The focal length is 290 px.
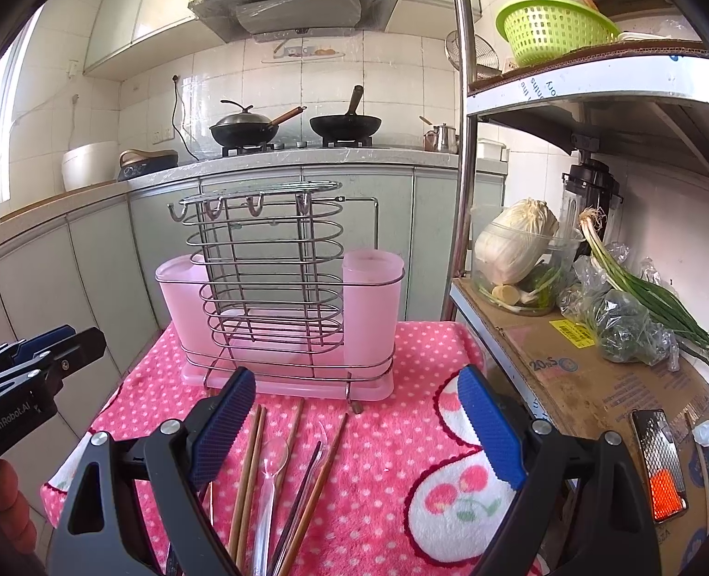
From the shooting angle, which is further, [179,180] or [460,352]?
[179,180]

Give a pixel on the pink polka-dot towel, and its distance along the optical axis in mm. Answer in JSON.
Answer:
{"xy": [393, 448], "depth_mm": 260}

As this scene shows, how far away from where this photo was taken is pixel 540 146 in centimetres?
70.1

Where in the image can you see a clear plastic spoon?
(273, 452)

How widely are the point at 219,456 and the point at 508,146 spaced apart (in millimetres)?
1205

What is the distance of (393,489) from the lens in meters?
0.214

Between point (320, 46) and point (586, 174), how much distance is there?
4.771ft

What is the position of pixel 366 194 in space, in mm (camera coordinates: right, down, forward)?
(41, -329, 969)

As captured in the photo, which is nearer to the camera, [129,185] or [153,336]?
[129,185]

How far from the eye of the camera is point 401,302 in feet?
3.828

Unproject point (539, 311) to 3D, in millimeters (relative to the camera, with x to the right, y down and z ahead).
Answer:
(326, 41, 426)

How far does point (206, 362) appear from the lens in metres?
0.317

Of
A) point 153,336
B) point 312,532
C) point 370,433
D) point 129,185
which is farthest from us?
point 153,336

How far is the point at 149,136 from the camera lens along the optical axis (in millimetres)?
1224

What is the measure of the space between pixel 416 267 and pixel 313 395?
0.876 metres

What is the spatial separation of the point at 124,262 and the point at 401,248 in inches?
45.50

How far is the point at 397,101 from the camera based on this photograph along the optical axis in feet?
4.238

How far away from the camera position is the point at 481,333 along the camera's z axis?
0.457 m

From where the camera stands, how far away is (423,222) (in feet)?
3.351
